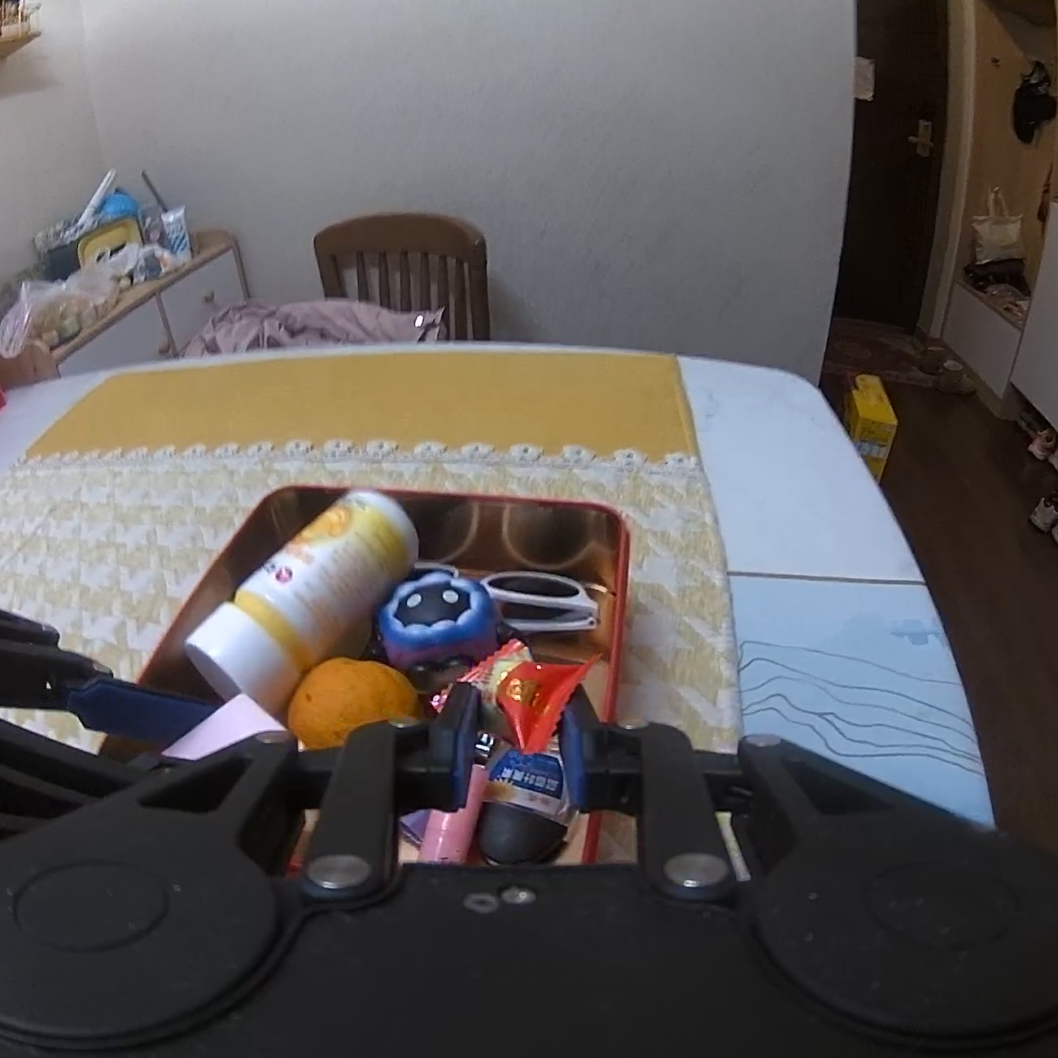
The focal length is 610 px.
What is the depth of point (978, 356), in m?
1.972
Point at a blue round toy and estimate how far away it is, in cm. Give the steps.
Pixel: (435, 618)
Edge pixels: (378, 624), (497, 613)
Size in the image = √((497 - 378)² + (624 - 613)²) = 120 px
Real size ≈ 4.9 cm
Depth = focal length × real size / size in the image = 610 × 4.9 / 120 = 24.9 cm
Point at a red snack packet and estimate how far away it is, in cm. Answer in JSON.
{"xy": [535, 692], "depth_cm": 13.4}
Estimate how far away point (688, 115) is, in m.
0.869
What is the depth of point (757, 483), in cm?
38.2
